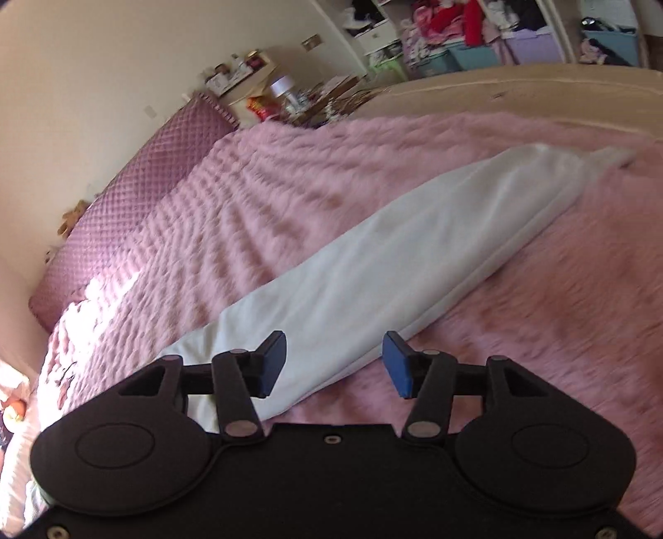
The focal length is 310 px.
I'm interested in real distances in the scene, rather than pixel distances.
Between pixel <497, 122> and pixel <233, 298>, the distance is 44.1 cm.
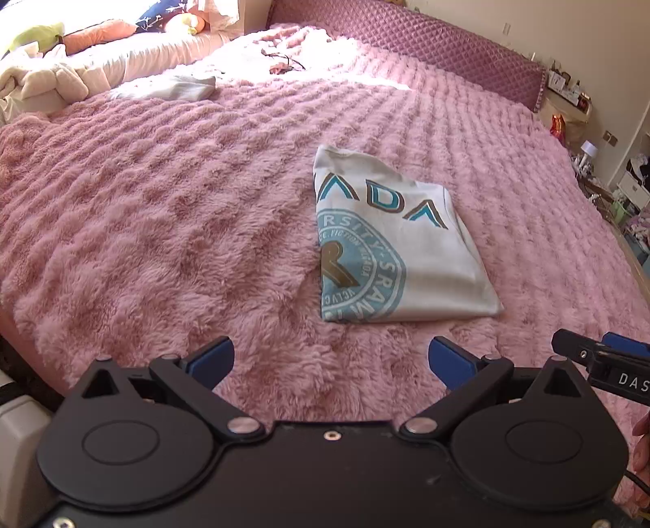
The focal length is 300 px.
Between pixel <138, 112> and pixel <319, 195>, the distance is 51.1 cm.
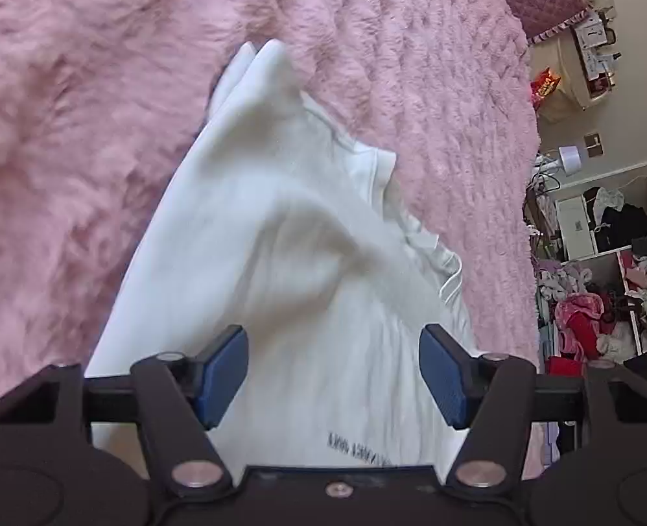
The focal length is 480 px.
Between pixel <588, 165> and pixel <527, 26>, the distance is 113.6 cm.
